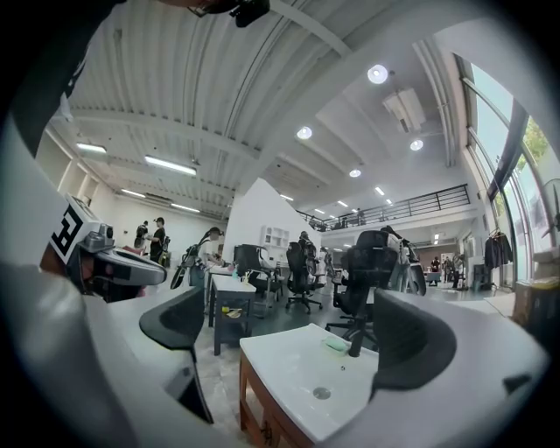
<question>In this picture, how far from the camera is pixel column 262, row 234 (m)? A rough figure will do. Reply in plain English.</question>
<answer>Around 4.6 metres.</answer>
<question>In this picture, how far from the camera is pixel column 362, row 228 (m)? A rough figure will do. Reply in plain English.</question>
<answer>Around 6.0 metres.</answer>
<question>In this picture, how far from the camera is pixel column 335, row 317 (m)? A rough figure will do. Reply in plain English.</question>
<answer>Around 1.9 metres.</answer>
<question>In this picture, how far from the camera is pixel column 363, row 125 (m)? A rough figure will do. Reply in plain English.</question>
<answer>Around 4.1 metres.</answer>
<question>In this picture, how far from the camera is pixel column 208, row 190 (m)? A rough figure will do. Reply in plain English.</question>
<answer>Around 3.6 metres.</answer>
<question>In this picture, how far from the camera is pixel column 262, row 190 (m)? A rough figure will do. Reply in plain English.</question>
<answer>Around 4.9 metres.</answer>
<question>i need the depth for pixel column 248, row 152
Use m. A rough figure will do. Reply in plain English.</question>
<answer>Around 2.1 metres.</answer>
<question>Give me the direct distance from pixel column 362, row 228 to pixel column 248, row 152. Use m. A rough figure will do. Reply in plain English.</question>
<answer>Around 6.2 metres, point to point.</answer>
